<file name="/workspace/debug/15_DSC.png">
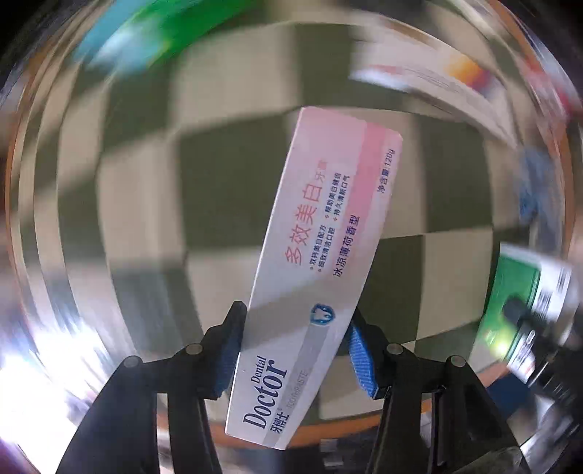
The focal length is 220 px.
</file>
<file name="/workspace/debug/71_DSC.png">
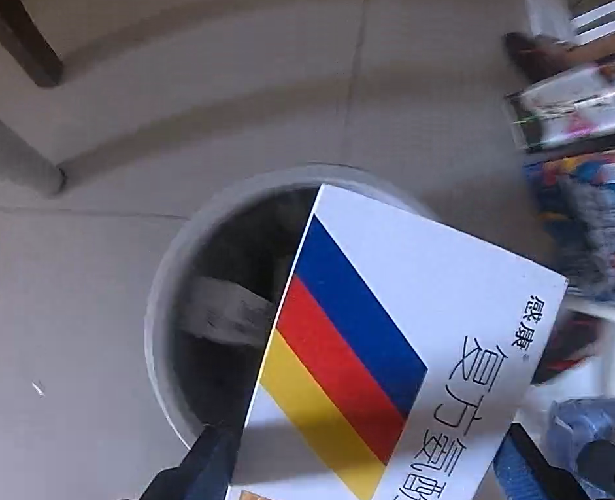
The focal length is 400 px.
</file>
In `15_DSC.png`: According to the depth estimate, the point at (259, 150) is 13.3 cm from the camera.
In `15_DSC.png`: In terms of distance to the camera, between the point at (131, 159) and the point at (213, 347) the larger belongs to the point at (131, 159).
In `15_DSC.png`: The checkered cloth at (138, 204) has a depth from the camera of 13.8 cm.
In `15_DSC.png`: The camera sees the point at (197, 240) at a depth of 14.2 cm.
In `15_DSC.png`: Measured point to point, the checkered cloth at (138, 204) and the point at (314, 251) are 14.1 cm apart.
